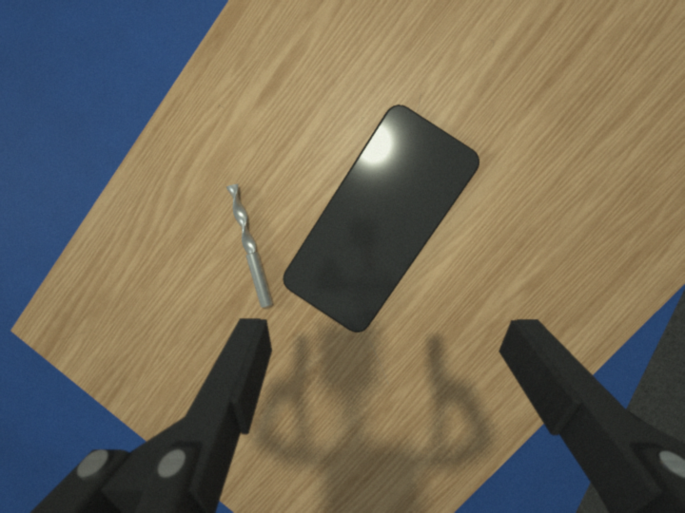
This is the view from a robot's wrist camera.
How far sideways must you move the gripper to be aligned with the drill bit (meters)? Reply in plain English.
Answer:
Lining my fingers up with the drill bit takes a sideways move of 0.084 m to the left.
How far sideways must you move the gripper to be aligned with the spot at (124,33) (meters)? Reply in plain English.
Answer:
Lining my fingers up with the spot at (124,33) takes a sideways move of 0.180 m to the left.
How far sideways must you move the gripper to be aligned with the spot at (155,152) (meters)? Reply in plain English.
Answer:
Lining my fingers up with the spot at (155,152) takes a sideways move of 0.159 m to the left.
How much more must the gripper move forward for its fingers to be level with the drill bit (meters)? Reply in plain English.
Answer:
Projected onto the approach axis, the distance from the fingertips to the drill bit comes to 0.110 m.
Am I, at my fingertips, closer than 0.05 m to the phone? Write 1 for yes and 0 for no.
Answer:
0
